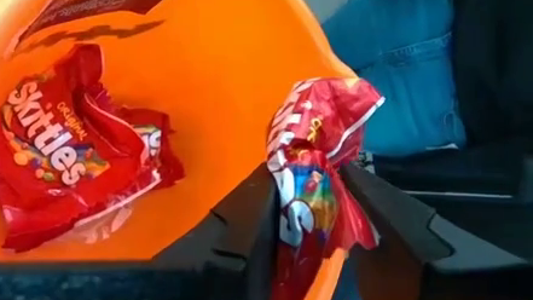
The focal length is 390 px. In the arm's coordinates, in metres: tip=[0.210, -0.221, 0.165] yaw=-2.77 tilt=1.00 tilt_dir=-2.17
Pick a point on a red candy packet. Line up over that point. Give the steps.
Red candy packet: at (311, 174)
Going straight down, the gripper lands at: (91, 175)
Offset right in the image ≈ -0.014 m (measured parallel to the ground, though from here the point appears right of the landing spot)
Offset up in the image ≈ 0.002 m
Image right, in the arm's axes = (cos(yaw), sin(yaw)) = (cos(-2.77), sin(-2.77)) = (-0.932, -0.363)
Image up, in the arm's axes = (-sin(yaw), cos(yaw)) = (0.363, -0.932)
Move = offset right * image right + offset up * image up = -0.014 * (-0.932, -0.363) + 0.002 * (0.363, -0.932) = (0.014, 0.003) m
Target = tip + move = (0.210, -0.221) + (0.014, 0.003) = (0.224, -0.218) m
Length of the move = sqrt(0.014^2 + 0.003^2) = 0.014 m
Lined up to begin with (within 0.02 m)? 0.014 < 0.02, so yes
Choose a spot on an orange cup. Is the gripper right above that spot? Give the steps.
Orange cup: at (212, 23)
Going straight down, the gripper lands at: (91, 175)
Offset right in the image ≈ 0.021 m
Offset up in the image ≈ 0.068 m
Image right, in the arm's axes = (cos(yaw), sin(yaw)) = (cos(-2.77), sin(-2.77)) = (-0.932, -0.363)
Image up, in the arm's axes = (-sin(yaw), cos(yaw)) = (0.363, -0.932)
Move = offset right * image right + offset up * image up = 0.021 * (-0.932, -0.363) + 0.068 * (0.363, -0.932) = (0.005, -0.071) m
Target = tip + move = (0.210, -0.221) + (0.005, -0.071) = (0.215, -0.292) m
Length of the move = sqrt(0.005^2 + (-0.071)^2) = 0.071 m
Lined up (within 0.02 m)? 0.071 >= 0.02, so no
